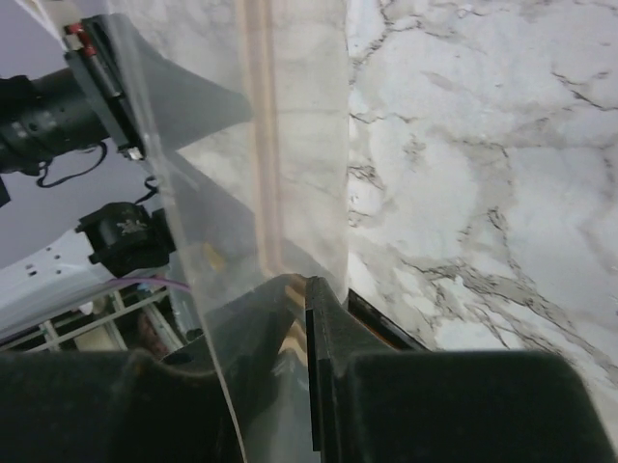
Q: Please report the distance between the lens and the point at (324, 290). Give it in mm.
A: About 121 mm.
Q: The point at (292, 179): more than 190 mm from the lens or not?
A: Yes.
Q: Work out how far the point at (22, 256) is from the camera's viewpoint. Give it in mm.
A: About 686 mm.
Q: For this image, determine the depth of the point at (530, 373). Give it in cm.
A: About 3 cm.
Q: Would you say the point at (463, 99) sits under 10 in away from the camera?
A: Yes.
